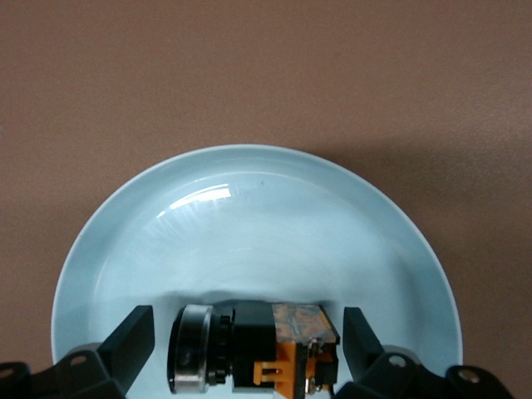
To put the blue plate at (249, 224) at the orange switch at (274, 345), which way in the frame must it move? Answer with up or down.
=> down
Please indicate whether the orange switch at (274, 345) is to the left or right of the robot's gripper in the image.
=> right
